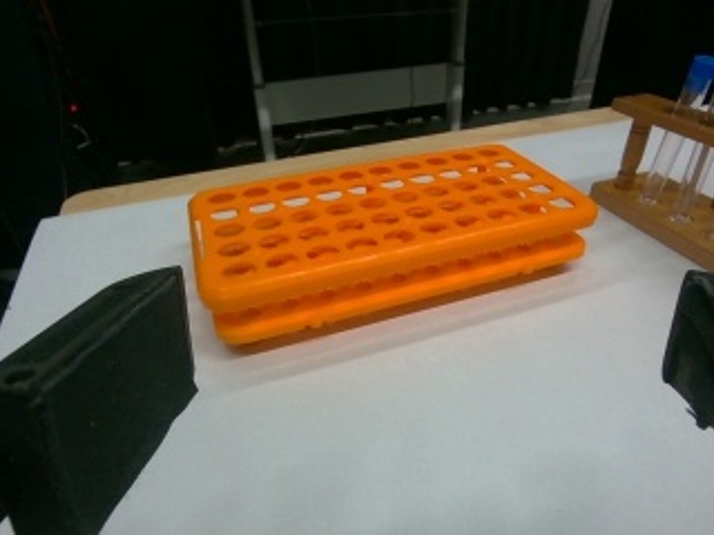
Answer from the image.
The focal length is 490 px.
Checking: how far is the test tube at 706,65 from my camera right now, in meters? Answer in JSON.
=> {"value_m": 0.308}
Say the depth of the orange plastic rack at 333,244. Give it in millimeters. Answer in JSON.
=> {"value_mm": 274}
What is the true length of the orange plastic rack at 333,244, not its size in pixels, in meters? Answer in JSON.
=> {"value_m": 0.242}
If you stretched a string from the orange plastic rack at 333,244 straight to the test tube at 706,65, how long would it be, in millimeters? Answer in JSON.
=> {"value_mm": 265}
